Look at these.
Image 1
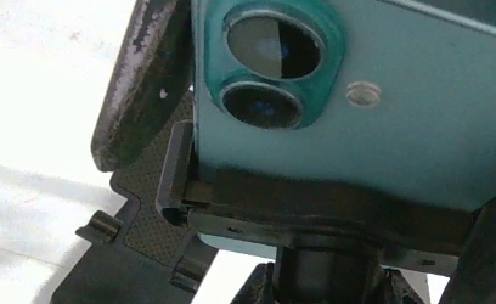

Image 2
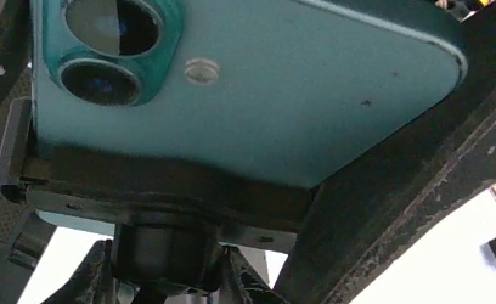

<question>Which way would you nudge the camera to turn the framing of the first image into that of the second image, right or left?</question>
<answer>Right</answer>
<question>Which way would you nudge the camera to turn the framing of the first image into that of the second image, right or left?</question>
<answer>Right</answer>
